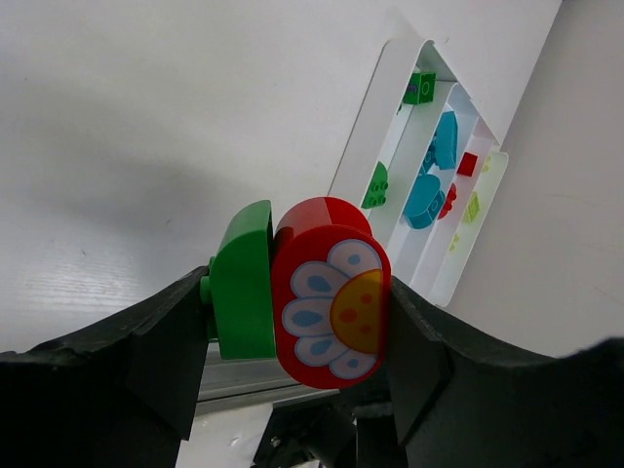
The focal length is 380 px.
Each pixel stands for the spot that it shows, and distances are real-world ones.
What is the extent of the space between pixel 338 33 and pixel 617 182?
0.533 meters

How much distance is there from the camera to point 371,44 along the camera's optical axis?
1.190ft

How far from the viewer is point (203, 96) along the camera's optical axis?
26.4 cm

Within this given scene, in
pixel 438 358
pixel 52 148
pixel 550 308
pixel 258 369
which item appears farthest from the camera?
pixel 550 308

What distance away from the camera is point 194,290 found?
0.401 feet

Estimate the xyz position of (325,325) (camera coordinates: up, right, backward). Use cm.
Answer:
(-2.9, 0.4, -12.8)

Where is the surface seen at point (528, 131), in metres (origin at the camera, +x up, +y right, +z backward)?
(0.194, 0.396, -0.693)

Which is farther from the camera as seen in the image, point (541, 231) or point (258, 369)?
point (541, 231)

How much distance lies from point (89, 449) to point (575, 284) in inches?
27.68

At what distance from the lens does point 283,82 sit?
0.307m

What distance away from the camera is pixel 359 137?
1.229 feet

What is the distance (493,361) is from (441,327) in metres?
0.026

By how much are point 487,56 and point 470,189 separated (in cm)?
18.7

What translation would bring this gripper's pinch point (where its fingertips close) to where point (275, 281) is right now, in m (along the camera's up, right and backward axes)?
(0.003, -0.006, 0.028)

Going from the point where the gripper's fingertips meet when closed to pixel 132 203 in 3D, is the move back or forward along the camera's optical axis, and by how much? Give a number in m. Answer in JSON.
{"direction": "forward", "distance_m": 0.105}

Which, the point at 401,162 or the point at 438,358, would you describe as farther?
the point at 401,162

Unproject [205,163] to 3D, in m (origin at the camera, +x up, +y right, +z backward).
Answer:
(0.055, -0.079, -0.282)

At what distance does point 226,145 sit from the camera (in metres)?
0.290

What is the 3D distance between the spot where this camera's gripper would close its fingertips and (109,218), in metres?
0.161

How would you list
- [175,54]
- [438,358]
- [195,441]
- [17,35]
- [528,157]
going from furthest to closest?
1. [528,157]
2. [195,441]
3. [175,54]
4. [17,35]
5. [438,358]

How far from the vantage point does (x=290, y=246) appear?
0.118 m

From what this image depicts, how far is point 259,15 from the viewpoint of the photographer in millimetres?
274

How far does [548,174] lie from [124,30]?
67.9cm

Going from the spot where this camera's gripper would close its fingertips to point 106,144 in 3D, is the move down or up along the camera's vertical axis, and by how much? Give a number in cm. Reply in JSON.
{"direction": "up", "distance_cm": 7.3}

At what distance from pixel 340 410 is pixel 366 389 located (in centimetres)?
33.2

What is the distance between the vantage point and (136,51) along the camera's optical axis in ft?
0.742

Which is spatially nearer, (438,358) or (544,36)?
(438,358)
